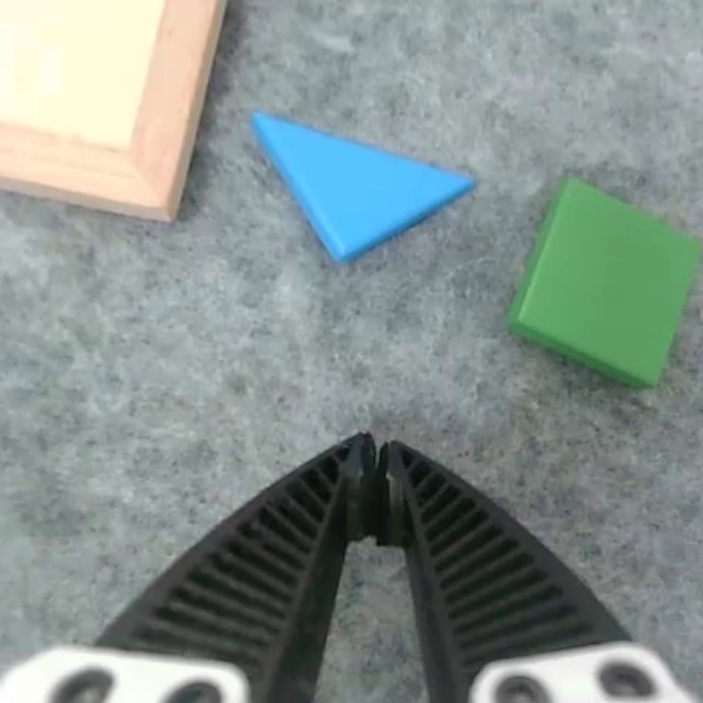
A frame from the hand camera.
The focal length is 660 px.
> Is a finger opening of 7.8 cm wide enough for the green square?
Yes.
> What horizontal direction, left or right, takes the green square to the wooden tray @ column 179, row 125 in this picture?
left
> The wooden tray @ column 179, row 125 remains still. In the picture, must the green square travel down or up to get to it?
up
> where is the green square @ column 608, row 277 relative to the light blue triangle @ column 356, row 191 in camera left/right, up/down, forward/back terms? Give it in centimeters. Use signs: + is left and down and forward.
(-5.4, 1.7, 0.7)
